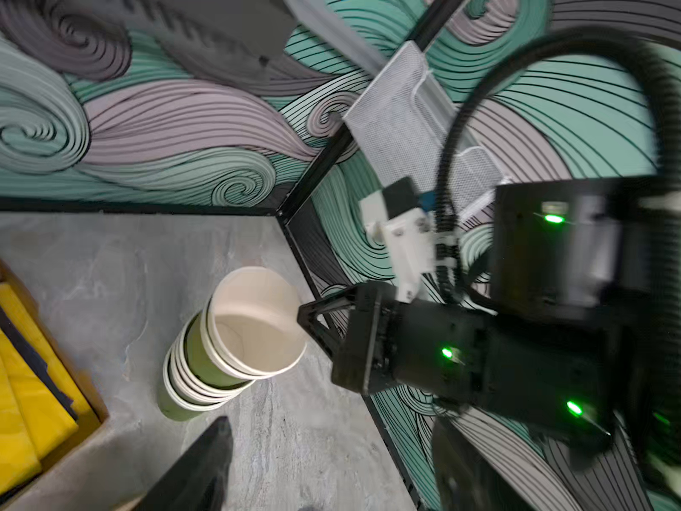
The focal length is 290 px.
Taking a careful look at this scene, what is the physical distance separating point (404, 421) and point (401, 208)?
562 mm

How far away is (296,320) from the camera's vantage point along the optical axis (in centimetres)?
26.4

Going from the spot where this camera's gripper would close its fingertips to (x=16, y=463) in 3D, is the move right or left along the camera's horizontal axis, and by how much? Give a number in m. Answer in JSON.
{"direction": "left", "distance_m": 0.286}

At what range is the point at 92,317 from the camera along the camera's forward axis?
365mm

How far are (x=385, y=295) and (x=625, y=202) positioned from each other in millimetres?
116

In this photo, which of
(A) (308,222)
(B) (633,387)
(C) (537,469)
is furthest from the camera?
(A) (308,222)

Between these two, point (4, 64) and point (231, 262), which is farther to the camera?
point (231, 262)

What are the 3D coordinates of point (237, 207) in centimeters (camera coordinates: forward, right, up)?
(67.5, -24.6, 10.5)

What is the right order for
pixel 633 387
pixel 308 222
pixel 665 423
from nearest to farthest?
pixel 665 423, pixel 633 387, pixel 308 222

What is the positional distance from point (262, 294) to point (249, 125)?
370 mm

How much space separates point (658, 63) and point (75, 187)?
2.050 feet

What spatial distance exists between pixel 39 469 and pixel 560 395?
1.360 feet

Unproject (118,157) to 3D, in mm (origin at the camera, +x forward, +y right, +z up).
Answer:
(442, -350, 143)

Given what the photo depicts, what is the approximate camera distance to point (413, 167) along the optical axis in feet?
1.56

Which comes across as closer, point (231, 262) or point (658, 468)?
point (658, 468)

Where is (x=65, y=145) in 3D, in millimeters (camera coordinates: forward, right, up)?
(389, -382, 142)

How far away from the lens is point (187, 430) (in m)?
0.37

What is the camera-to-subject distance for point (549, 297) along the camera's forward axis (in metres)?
0.13

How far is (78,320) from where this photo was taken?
0.35 m

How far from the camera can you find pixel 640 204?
0.12 meters

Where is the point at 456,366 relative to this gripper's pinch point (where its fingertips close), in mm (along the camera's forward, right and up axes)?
(66, 67, -4)

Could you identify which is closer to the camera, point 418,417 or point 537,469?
point 537,469

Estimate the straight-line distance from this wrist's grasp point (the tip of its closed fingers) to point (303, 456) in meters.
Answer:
0.43

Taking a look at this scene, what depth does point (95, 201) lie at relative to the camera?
1.530 ft

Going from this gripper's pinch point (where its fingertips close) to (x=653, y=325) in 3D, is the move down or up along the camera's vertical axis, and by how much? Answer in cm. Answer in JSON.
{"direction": "up", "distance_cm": 2.7}

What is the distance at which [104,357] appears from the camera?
35.0 cm

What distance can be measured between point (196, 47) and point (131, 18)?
48mm
